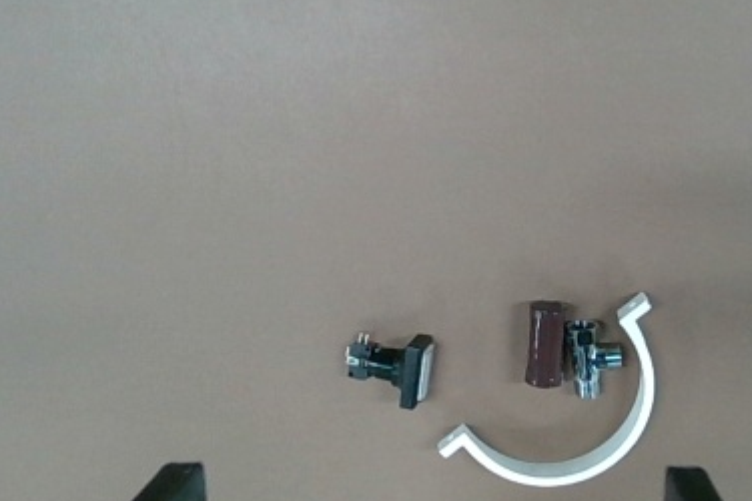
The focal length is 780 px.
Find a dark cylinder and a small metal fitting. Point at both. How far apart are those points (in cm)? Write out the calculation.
Dark cylinder: at (546, 349), depth: about 57.7 cm
Small metal fitting: at (594, 357), depth: about 58.5 cm
Gap in the image plane: about 3.8 cm
Depth gap = 58.5 - 57.7 = 0.8 cm
Distance = sqrt(gap in the image plane^2 + depth gap^2) = sqrt(3.8^2 + 0.8^2) = 3.9 cm
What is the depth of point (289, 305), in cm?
60.6
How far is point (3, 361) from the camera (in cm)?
62.0
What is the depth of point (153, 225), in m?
0.60
